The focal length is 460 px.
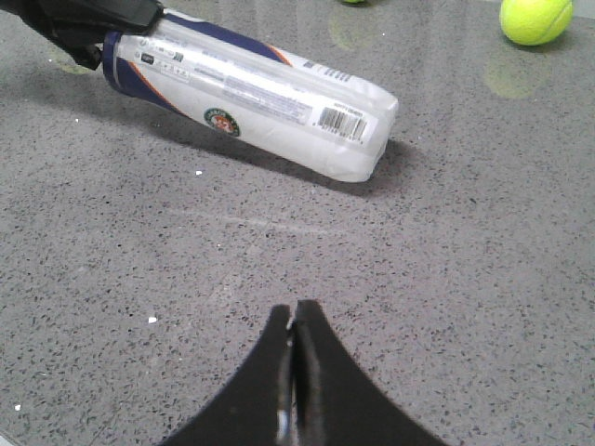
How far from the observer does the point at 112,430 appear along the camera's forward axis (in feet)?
0.767

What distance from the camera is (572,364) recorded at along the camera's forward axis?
0.249 meters

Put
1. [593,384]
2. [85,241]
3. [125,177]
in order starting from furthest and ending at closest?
[125,177]
[85,241]
[593,384]

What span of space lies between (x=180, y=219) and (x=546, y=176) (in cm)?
27.7

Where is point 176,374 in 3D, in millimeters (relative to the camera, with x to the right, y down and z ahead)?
(-65, 89, 252)

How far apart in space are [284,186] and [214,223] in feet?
0.205

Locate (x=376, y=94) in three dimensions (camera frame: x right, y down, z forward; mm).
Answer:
(55, -79, 307)

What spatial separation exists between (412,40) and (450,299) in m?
0.335

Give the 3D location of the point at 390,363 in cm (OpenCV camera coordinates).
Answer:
(5.2, 8.3, 25.2)

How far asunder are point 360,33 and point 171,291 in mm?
377

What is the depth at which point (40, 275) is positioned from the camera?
302 millimetres

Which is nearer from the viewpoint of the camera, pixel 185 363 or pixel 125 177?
pixel 185 363

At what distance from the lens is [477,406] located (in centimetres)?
23.5

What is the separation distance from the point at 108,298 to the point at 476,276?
0.760 feet

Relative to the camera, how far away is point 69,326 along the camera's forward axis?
0.276 meters

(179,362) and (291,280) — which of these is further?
(291,280)

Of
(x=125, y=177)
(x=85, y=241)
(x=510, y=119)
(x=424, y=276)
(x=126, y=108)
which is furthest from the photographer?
(x=126, y=108)

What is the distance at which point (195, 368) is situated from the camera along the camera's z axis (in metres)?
0.255

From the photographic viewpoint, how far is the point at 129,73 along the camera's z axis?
0.335 m

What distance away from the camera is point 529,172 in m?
0.355

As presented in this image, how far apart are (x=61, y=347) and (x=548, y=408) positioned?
26.6cm

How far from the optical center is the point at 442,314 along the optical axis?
0.894ft
